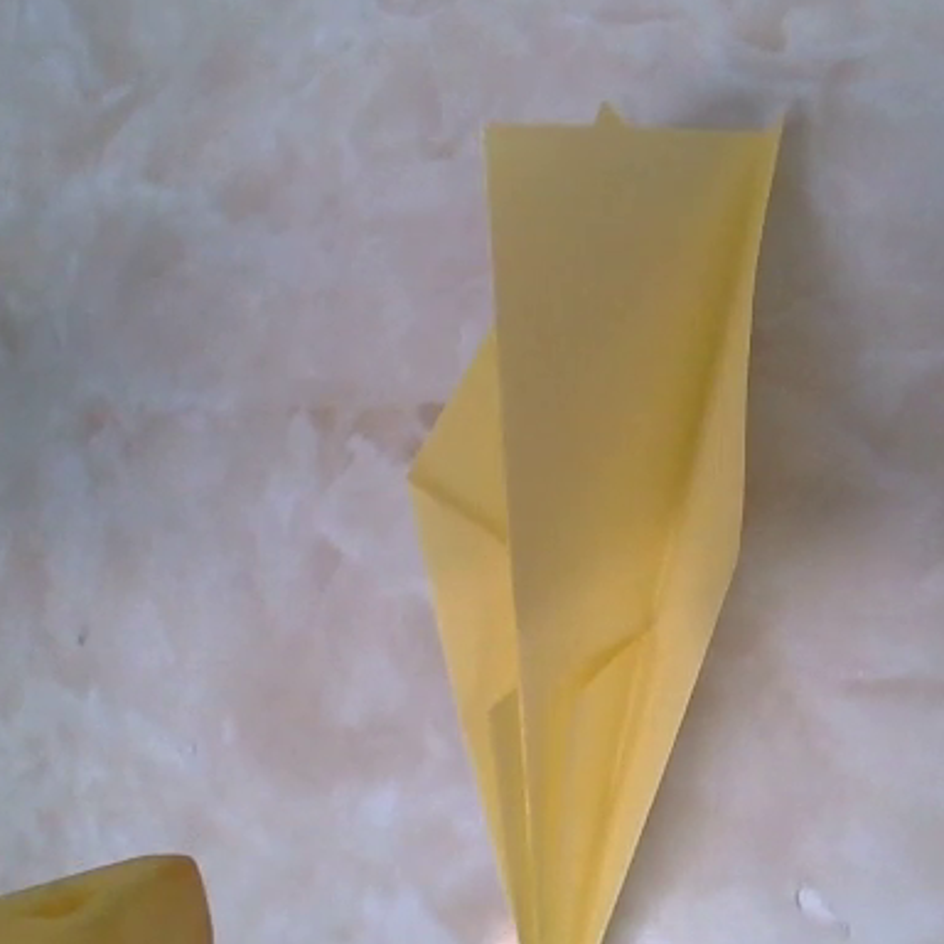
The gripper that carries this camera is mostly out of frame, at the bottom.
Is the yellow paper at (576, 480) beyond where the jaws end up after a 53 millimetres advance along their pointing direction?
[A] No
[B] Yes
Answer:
B
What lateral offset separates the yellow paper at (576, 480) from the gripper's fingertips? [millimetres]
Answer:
left: 4 millimetres
